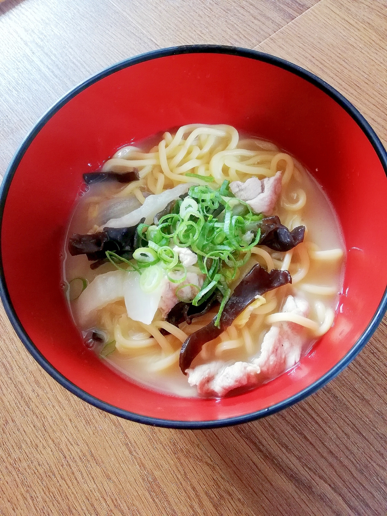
the black fungus slice located at [232, 309] max extent - 6 centimetres
